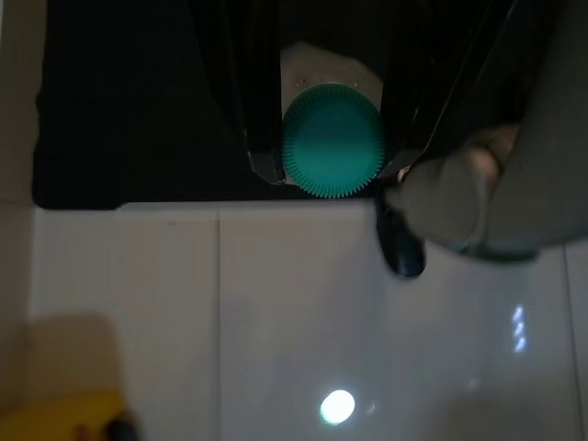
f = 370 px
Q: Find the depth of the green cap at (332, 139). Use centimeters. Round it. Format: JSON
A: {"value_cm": 9}
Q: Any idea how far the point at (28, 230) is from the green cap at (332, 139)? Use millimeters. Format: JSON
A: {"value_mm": 636}
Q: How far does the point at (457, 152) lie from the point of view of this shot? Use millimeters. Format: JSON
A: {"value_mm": 274}
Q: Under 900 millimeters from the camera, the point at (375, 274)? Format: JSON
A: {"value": true}
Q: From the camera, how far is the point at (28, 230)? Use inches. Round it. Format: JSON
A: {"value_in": 22}
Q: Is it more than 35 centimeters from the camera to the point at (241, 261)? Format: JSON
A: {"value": true}
